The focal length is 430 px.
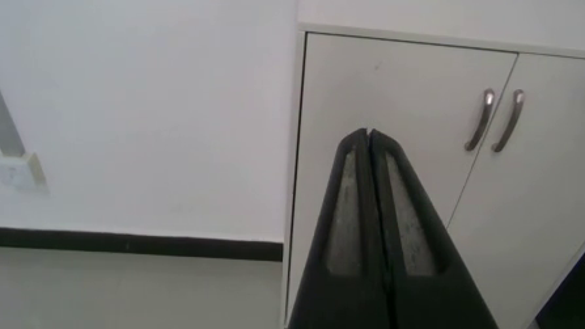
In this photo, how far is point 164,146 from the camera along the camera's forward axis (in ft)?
2.818

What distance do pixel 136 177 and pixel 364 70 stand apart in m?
0.623

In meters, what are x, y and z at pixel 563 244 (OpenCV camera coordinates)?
(0.424, 0.125, 0.629)

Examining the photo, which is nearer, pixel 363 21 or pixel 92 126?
pixel 363 21

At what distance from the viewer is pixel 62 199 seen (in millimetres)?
961

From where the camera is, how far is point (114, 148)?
0.867 meters

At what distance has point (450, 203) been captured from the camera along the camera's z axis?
0.581 metres

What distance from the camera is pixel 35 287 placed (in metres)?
0.990

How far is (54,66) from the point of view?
762 mm

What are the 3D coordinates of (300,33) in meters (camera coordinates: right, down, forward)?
(0.008, -0.127, 0.416)

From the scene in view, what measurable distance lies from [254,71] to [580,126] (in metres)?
0.502

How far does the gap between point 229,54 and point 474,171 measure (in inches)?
17.18

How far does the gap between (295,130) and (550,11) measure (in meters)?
0.367

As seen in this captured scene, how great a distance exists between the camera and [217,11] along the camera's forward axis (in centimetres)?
68.6

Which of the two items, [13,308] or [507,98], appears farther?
[13,308]

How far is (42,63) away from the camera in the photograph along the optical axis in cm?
76.0

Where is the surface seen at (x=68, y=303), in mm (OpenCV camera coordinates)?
(-479, 299, 968)

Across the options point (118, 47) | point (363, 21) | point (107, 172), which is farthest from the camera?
point (107, 172)

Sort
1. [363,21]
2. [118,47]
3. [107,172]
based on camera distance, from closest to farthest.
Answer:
[363,21], [118,47], [107,172]

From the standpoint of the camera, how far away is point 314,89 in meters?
0.457

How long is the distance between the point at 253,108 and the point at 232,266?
0.424 metres

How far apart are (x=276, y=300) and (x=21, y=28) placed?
70.6 cm
